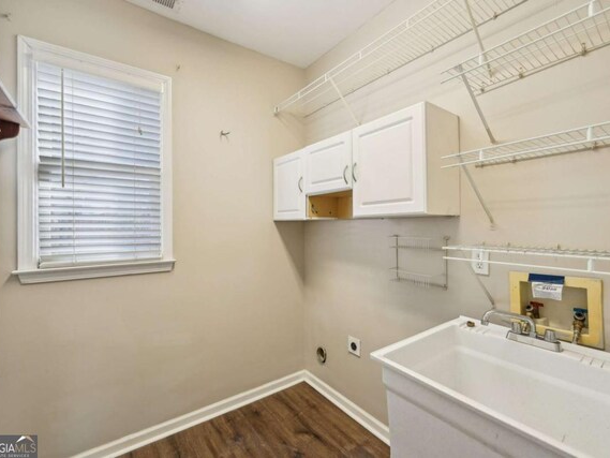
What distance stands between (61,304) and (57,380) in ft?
1.40

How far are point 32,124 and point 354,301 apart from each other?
222 centimetres

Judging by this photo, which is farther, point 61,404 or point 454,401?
point 61,404

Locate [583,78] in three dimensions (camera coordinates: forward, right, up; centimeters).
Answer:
(114, 110, 59)

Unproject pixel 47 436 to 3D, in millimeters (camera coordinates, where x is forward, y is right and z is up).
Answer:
(1680, -1425, -1149)

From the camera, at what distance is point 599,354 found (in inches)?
41.4

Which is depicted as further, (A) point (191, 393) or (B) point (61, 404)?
(A) point (191, 393)

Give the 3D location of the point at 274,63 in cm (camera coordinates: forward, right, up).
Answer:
(254, -25, 141)

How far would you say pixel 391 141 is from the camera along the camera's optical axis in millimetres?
1519

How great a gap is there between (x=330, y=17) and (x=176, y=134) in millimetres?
1341

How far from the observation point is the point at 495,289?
141cm

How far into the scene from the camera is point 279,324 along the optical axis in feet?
8.43

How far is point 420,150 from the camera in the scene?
1384 millimetres

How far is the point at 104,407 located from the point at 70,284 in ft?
2.55

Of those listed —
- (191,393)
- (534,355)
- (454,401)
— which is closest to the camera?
(454,401)

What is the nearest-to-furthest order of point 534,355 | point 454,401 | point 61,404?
point 454,401 < point 534,355 < point 61,404

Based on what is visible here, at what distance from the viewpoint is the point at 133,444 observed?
192 cm

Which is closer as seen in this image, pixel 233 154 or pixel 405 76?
pixel 405 76

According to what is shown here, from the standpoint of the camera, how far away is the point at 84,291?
178cm

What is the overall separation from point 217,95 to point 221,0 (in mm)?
586

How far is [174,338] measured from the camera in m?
2.07

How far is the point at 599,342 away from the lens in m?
1.10

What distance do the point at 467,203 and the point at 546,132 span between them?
0.43 metres
